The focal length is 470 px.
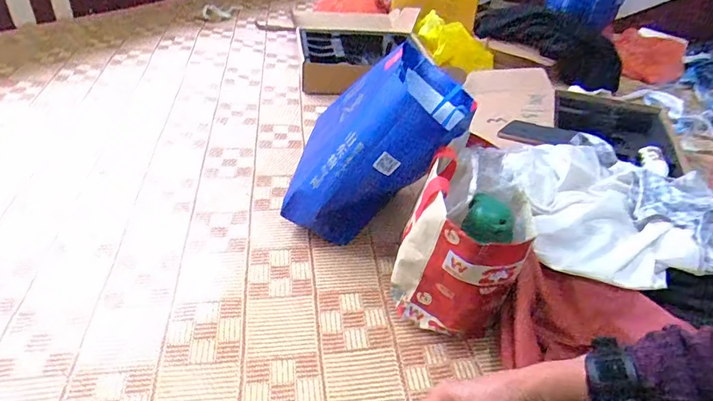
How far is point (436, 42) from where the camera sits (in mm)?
1268

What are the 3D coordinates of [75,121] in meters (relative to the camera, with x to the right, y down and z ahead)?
(-0.632, -0.177, 1.052)

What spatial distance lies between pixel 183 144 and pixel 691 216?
37.02 inches

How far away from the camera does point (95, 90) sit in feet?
3.812

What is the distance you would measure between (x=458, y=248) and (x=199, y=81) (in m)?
0.942

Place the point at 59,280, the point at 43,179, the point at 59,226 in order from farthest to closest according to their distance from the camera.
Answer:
the point at 43,179, the point at 59,226, the point at 59,280

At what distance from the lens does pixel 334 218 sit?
2.578ft

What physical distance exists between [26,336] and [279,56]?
1029 millimetres

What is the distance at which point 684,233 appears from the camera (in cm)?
67.8

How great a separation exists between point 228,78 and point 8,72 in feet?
1.745

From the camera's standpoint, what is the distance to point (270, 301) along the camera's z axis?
0.707m

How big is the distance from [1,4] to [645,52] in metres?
1.913

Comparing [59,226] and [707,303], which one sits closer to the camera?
[707,303]

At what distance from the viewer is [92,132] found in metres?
1.022

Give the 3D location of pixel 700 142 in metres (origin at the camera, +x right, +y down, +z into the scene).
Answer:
(0.853, -0.144, 1.161)

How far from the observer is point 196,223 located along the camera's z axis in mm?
832

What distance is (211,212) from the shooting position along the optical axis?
85.7cm

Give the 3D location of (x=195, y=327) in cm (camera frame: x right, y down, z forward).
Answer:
(-22.7, 17.9, 65.7)

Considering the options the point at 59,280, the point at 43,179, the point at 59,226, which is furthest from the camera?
the point at 43,179

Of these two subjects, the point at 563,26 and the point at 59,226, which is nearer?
the point at 59,226

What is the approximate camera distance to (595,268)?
2.205 ft

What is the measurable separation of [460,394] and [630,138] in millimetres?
923

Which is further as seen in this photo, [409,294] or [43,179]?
[43,179]
